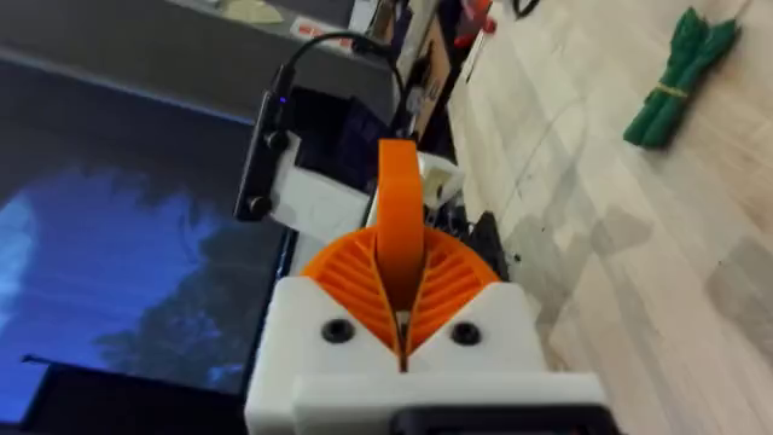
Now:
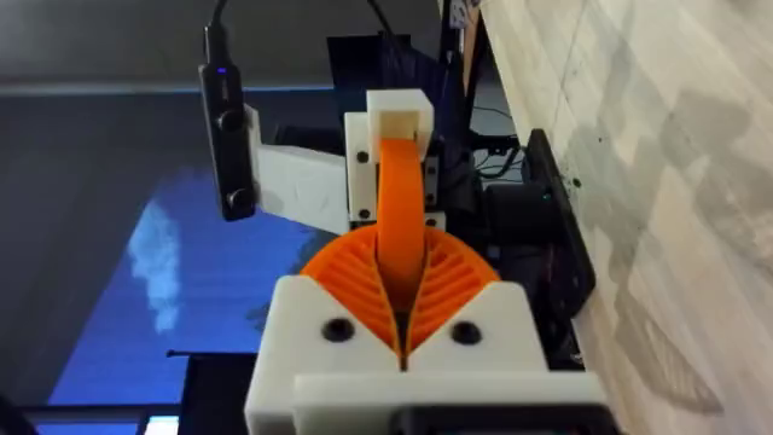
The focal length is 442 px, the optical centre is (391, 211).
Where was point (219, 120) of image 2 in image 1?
[268, 138]
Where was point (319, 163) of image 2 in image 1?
[342, 193]
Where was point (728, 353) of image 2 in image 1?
[617, 383]
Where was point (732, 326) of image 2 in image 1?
[622, 365]
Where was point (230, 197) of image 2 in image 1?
[251, 201]
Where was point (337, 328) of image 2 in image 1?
on the gripper
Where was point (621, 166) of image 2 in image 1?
[557, 249]
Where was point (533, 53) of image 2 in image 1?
[494, 154]
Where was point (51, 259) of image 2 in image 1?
out of view
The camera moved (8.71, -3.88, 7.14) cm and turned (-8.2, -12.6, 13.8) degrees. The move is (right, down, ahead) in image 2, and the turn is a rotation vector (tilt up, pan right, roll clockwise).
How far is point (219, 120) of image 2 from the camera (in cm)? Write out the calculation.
In image 1: (268, 138)
Lens distortion: small
Corrected for the turn = (268, 138) rotated by (8.2, 12.6, -13.8) degrees = (344, 96)
Disparity in x = 344 - 219 = 125 px
Pixels from centre = 344 - 391 = -47 px
Depth = (focal length × move right - pixels from centre × move ahead) / disparity = (442 × 8.71 - (-47) × 7.14) / 125 = (3849.82 - (-335.58)) / 125 = 4185.4 / 125 = 33.5 cm
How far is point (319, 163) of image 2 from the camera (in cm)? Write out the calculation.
In image 1: (342, 193)
Lens distortion: small
Corrected for the turn = (342, 193) rotated by (8.2, 12.6, -13.8) degrees = (428, 130)
Disparity in x = 428 - 319 = 109 px
Pixels from centre = 428 - 391 = 37 px
Depth = (focal length × move right - pixels from centre × move ahead) / disparity = (442 × 8.71 - 37 × 7.14) / 109 = (3849.82 - 264.18) / 109 = 3585.64 / 109 = 32.9 cm
